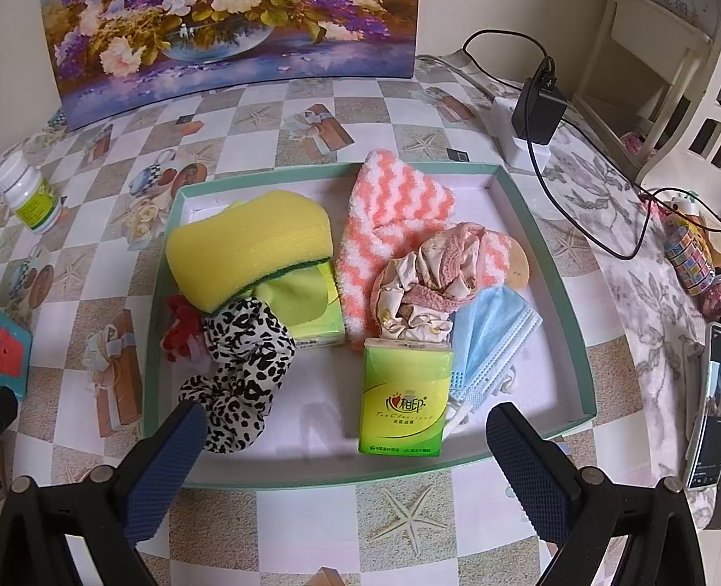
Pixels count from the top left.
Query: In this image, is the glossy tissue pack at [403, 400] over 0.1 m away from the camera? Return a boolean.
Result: true
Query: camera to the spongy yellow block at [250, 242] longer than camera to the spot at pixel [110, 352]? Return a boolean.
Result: false
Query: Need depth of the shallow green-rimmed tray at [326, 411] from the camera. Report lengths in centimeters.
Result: ~20.1 cm
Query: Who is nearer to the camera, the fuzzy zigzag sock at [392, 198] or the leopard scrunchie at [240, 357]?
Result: the leopard scrunchie
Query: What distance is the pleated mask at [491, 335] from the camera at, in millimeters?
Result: ~207 mm
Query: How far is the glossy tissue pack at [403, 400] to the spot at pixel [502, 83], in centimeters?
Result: ~52.9 cm
